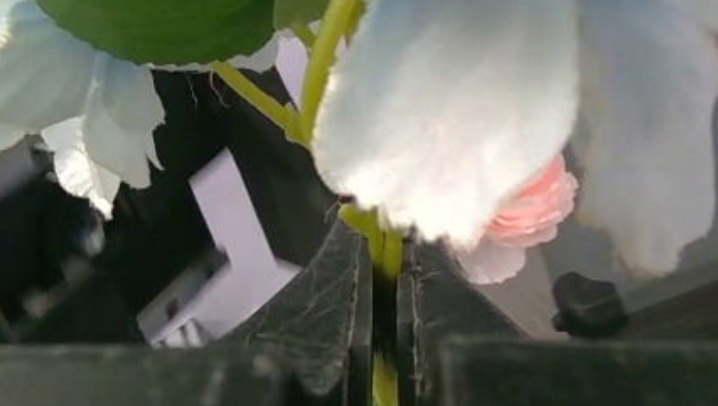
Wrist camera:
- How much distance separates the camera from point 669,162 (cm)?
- 7.7 centimetres.
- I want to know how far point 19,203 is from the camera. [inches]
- Somewhere near 8.3 inches.
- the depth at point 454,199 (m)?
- The depth is 0.069 metres.
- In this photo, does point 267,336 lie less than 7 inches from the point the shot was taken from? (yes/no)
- Yes.
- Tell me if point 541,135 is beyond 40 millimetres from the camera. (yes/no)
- Yes.
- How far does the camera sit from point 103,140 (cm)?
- Around 12.5 centimetres.
